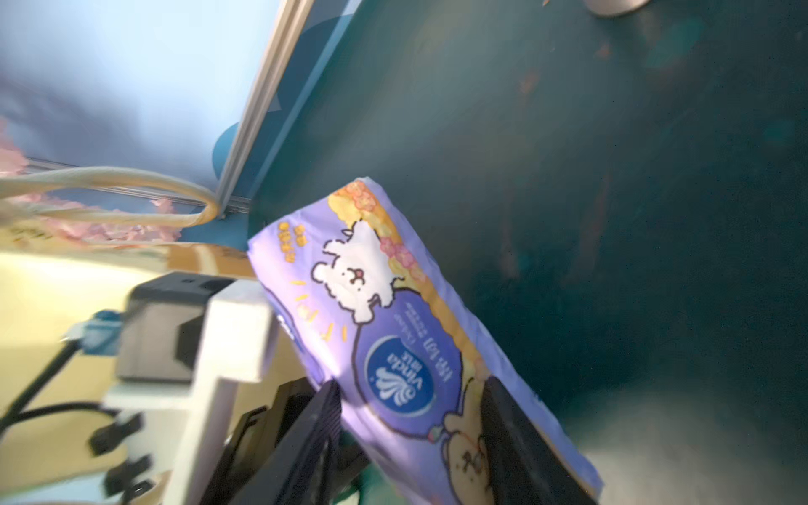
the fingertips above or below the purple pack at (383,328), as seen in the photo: Below
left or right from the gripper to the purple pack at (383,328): Left
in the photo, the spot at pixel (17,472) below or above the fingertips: Below
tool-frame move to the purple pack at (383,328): Left: 11 mm, up: 27 mm, forward: 5 mm
